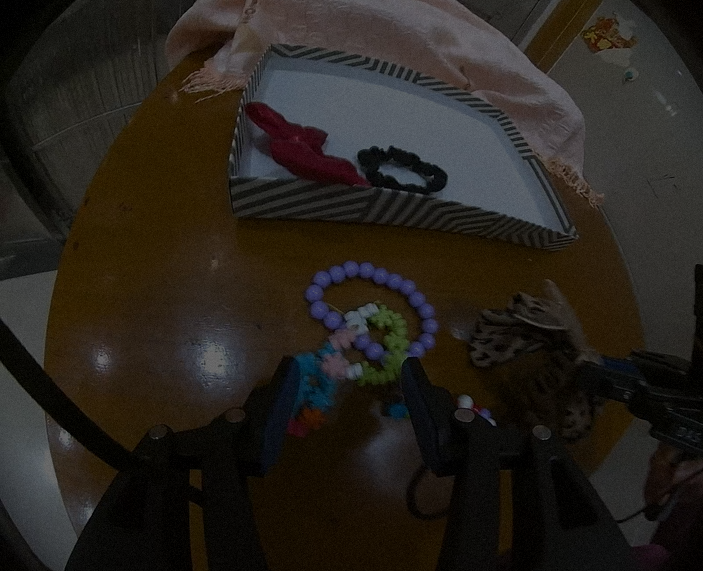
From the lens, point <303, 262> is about 0.154 m away.
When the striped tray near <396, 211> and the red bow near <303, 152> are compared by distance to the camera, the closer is the red bow.
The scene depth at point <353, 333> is 0.136 m.
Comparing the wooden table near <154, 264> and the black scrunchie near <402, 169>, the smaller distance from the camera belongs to the wooden table.
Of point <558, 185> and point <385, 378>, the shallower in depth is point <385, 378>.
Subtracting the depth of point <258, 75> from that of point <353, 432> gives -0.037 m.
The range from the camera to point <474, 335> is 0.164 m.
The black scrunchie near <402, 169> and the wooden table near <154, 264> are 0.196 m apart.
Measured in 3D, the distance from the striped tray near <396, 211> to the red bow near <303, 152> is 0.068 m.
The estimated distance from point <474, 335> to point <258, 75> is 0.270 m.
